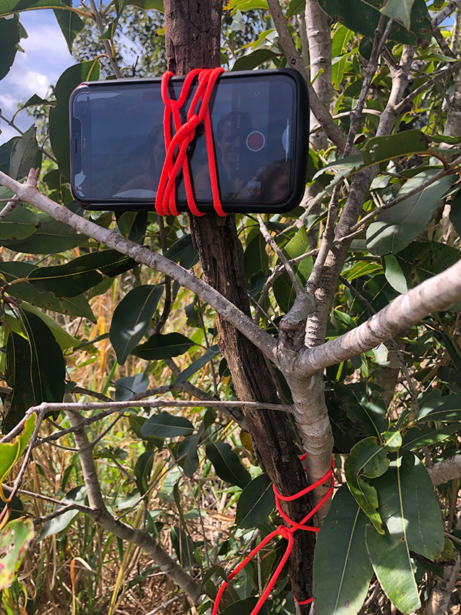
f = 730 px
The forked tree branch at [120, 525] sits 67.8cm from the camera.
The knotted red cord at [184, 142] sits 47.3cm from the camera.
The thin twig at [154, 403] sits 43.1cm from the camera.
